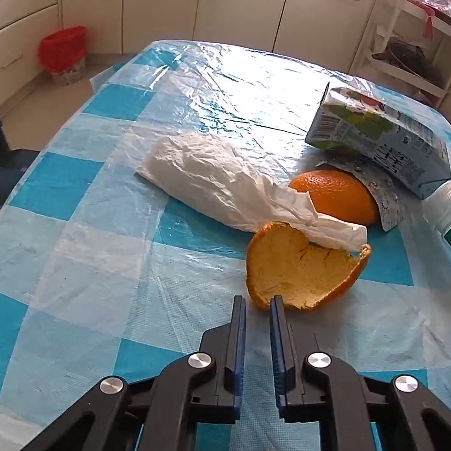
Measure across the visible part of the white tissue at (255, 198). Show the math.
True span ≈ 3.4 cm
Endpoints: (238, 229), (268, 177)
Span in the image = √((268 − 238)² + (229 − 177)²) = 60 px
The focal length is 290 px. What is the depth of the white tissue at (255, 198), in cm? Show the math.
Distance from the camera = focal length × true span / span in the image = 290 × 3.4 / 60 = 16.4 cm
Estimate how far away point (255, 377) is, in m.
0.117
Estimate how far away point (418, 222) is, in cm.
20.4
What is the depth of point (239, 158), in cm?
19.4
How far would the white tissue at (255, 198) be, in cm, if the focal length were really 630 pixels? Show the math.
Distance from the camera = focal length × true span / span in the image = 630 × 3.4 / 60 = 35.7 cm
